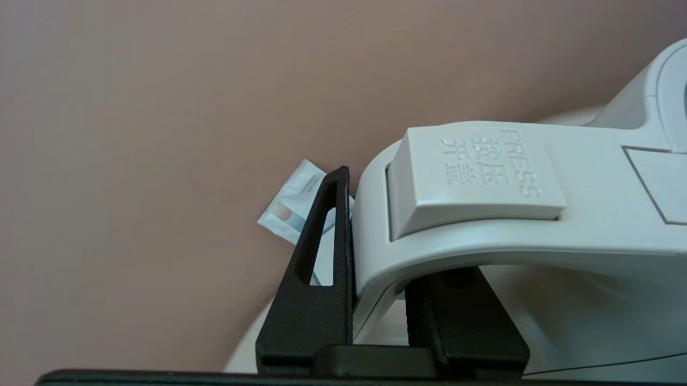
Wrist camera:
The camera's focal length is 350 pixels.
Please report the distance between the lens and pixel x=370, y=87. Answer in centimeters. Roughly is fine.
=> 39 centimeters
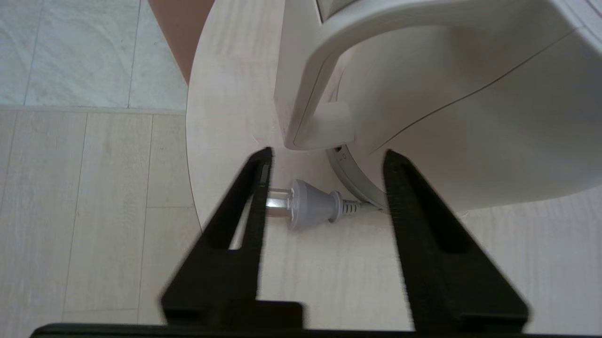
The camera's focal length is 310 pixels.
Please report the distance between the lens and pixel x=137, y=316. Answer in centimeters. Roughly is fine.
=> 90 centimeters
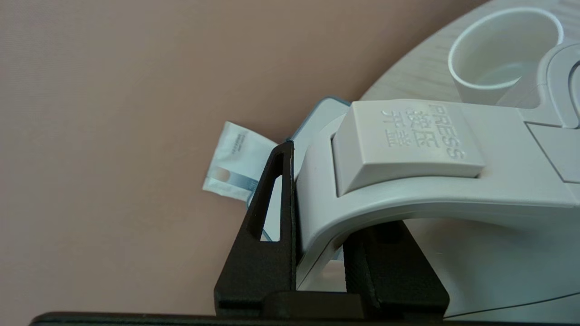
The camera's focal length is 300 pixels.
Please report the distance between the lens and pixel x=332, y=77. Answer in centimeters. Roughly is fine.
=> 42 centimeters
